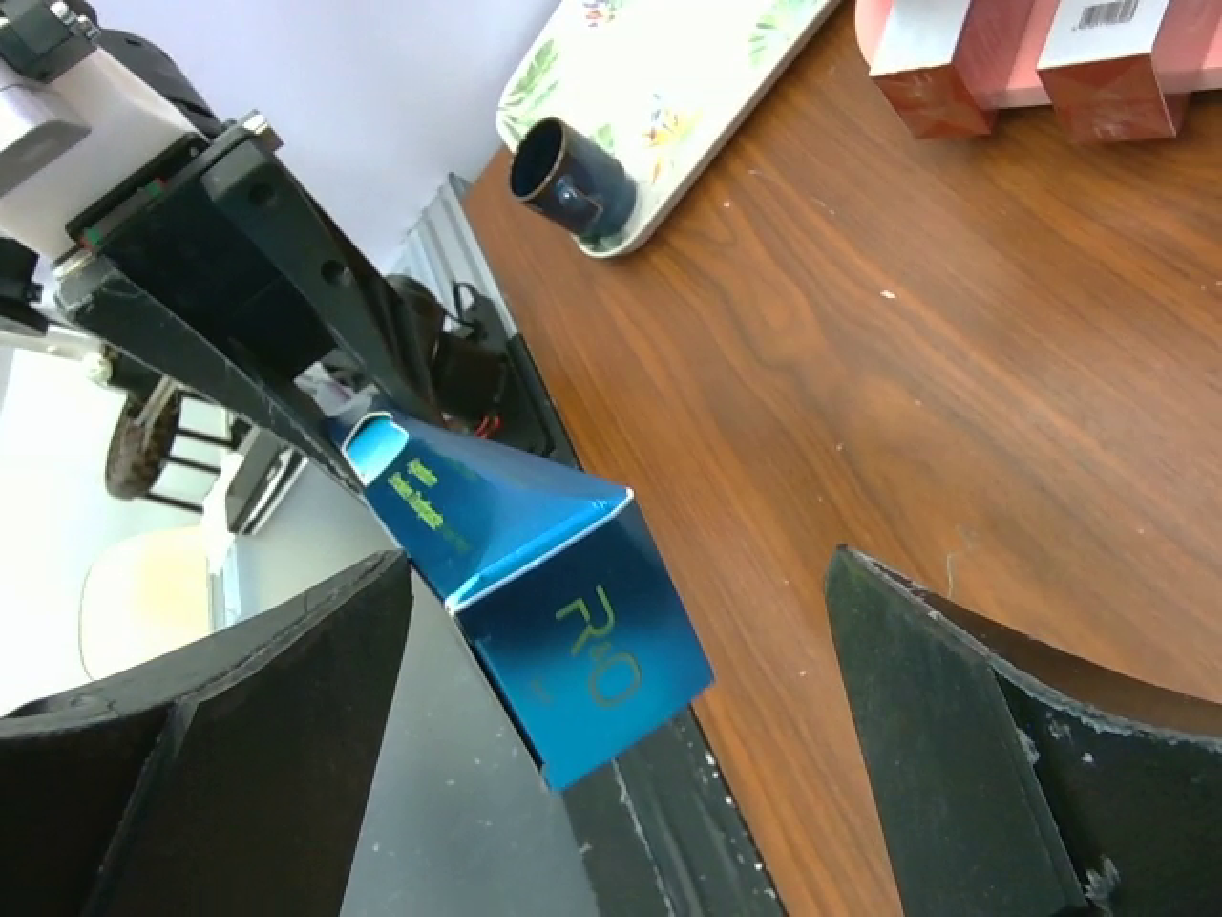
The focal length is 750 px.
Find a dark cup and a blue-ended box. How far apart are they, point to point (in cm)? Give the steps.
Dark cup: at (562, 176), depth ≈ 51.2 cm
Blue-ended box: at (537, 553), depth ≈ 12.7 cm
Offset across the image ≈ 21.7 cm
Depth offset = 51.2 − 12.7 = 38.5 cm
Straight-line distance = √(offset across the image² + depth offset²) = √(21.7² + 38.5²) = 44.2 cm
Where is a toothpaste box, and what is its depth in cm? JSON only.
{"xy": [944, 58], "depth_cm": 32.4}
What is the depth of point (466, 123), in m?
0.76
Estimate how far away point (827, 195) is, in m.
0.45
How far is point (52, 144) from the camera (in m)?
0.19
